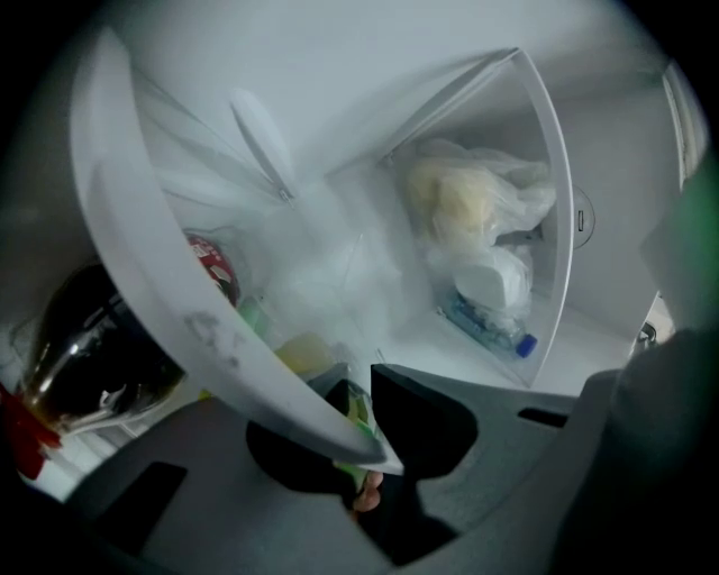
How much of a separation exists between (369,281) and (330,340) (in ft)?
0.550

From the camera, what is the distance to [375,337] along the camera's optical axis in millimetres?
423

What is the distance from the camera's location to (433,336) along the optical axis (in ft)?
1.278

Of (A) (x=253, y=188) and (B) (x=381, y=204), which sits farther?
(B) (x=381, y=204)

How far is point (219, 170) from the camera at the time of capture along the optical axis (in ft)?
0.289

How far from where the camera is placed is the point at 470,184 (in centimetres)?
17.6

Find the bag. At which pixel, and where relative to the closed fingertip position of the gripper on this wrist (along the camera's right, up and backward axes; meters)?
[473, 202], offset (0.141, 0.160, -0.074)

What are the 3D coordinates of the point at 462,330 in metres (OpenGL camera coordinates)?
(0.244, -0.110, -0.357)

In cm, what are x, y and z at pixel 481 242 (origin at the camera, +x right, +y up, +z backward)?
(17.2, 6.0, -20.5)

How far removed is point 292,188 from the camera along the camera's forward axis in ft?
0.772

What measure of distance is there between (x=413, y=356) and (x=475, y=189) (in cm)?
35.2

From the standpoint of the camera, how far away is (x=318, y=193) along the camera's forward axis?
28.6 centimetres

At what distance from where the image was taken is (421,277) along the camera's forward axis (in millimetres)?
410

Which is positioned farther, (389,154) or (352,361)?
(352,361)

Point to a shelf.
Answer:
(192, 327)

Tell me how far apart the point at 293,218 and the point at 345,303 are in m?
0.204

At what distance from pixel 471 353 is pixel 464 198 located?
0.299 meters

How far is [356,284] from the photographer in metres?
0.364
